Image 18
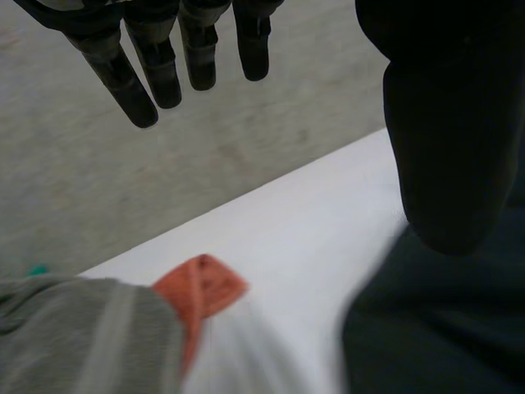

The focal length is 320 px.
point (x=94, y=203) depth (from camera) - 0.611 meters
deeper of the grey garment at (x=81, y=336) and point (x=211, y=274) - point (x=211, y=274)
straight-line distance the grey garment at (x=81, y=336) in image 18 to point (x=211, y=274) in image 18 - 0.170 meters
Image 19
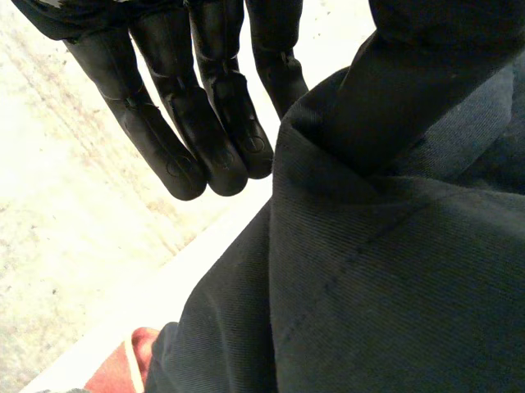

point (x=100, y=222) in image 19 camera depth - 0.611 meters
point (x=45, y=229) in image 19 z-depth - 0.564 meters
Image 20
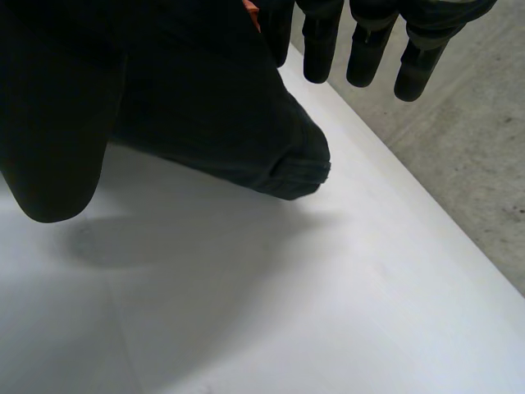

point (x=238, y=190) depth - 0.330 meters
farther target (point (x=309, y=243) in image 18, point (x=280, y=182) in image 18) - point (x=280, y=182) in image 18
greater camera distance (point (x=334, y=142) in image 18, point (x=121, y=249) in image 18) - point (x=334, y=142) in image 18
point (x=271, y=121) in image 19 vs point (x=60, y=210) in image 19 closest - point (x=60, y=210) in image 19
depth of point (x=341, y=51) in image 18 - 0.701 meters
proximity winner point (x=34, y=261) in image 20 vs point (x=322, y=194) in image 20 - point (x=34, y=261) in image 20
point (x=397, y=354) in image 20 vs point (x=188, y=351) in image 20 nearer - point (x=188, y=351) in image 20
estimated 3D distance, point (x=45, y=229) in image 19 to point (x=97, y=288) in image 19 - 0.145 meters
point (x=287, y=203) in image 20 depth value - 0.352 meters
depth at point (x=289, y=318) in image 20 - 0.272 meters
